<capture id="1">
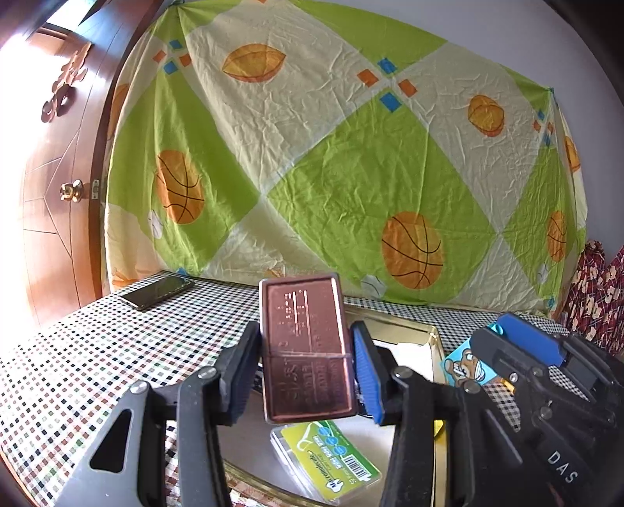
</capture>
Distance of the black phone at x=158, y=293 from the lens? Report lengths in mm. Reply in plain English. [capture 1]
The z-distance from the camera to the black phone at x=158, y=293 is 387 millimeters.

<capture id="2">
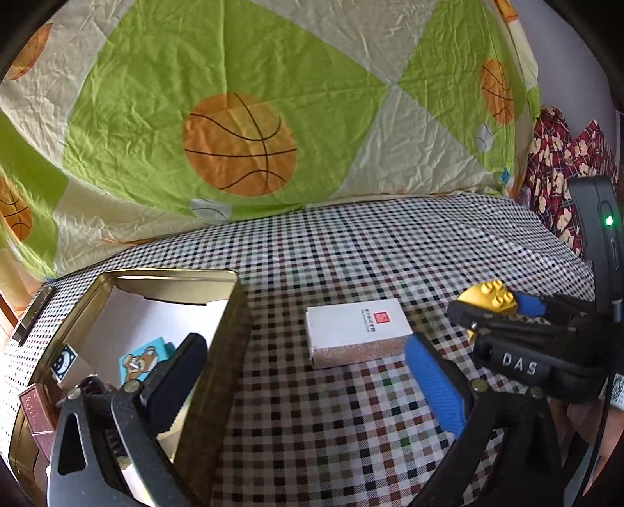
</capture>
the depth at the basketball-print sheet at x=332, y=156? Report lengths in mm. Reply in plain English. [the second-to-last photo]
The basketball-print sheet at x=332, y=156 sits 413 millimeters from the camera.

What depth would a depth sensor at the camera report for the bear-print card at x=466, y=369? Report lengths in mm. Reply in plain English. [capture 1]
The depth of the bear-print card at x=466, y=369 is 110 millimeters.

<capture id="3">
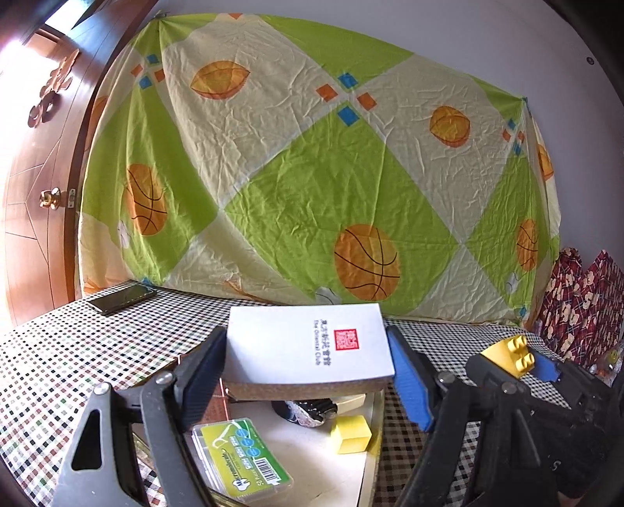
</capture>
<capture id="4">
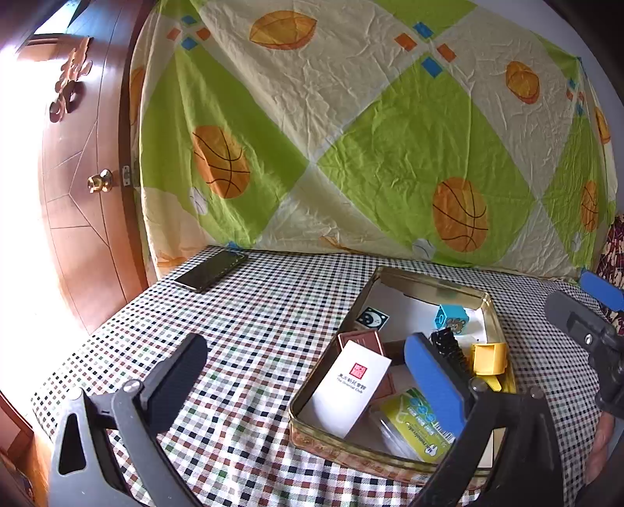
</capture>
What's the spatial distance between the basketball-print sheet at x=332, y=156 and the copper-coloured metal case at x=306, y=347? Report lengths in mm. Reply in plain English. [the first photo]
The actual distance between the basketball-print sheet at x=332, y=156 and the copper-coloured metal case at x=306, y=347 is close to 397 millimeters.

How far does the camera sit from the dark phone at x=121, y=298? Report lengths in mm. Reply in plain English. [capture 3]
The dark phone at x=121, y=298 lies at roughly 372 millimeters from the camera.

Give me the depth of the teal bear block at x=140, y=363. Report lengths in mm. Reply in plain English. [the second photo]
Looking through the camera, the teal bear block at x=140, y=363 is about 112 millimeters away.

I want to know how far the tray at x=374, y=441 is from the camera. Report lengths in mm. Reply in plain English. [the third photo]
Measured from the camera, the tray at x=374, y=441 is 147 millimeters away.

